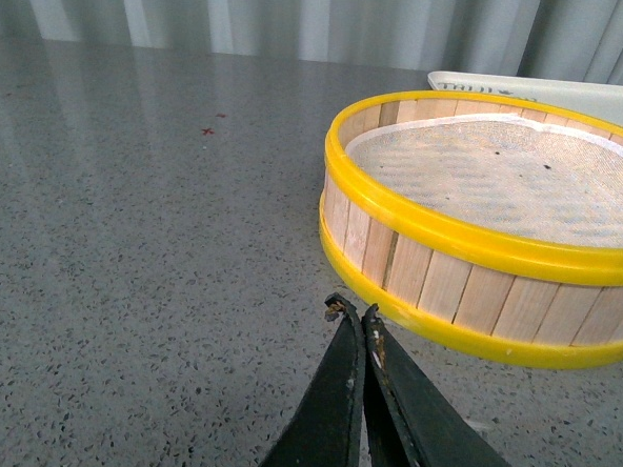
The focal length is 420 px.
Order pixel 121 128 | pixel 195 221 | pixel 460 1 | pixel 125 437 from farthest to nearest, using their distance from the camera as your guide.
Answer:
pixel 460 1
pixel 121 128
pixel 195 221
pixel 125 437

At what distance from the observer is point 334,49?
699 millimetres

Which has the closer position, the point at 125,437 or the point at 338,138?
the point at 125,437

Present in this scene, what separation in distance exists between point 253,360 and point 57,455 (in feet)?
0.269

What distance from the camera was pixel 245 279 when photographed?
0.242 m

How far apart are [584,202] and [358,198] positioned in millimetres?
173

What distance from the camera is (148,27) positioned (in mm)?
693

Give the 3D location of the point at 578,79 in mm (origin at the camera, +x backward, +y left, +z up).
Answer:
(-674, -432, 250)

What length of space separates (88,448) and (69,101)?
43.6 cm

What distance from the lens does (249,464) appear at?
0.155 m

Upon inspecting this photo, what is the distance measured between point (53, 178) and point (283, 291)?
221 mm

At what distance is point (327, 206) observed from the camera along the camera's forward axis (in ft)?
0.822

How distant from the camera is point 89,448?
157 mm

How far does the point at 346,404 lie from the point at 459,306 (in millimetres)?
139

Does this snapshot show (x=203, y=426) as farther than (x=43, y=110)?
No

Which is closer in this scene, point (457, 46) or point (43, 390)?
point (43, 390)

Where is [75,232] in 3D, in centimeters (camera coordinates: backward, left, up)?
(-27.0, 15.2, 0.0)

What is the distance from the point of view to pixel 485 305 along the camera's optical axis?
0.186 meters

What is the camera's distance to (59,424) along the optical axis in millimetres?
164

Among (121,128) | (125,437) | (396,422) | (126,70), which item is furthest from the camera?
(126,70)

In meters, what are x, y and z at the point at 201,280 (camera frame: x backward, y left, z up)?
(-0.239, 0.062, -0.027)

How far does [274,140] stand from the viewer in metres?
0.412
